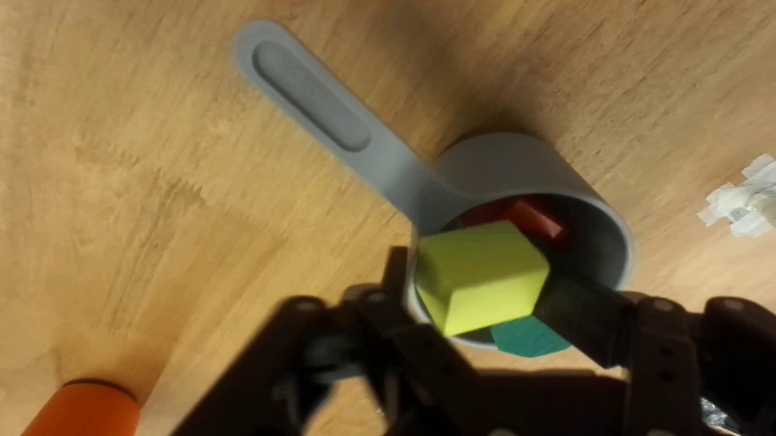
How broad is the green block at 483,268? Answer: I'd estimate 0.045 meters.
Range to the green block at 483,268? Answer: I'd say 0.147 meters.
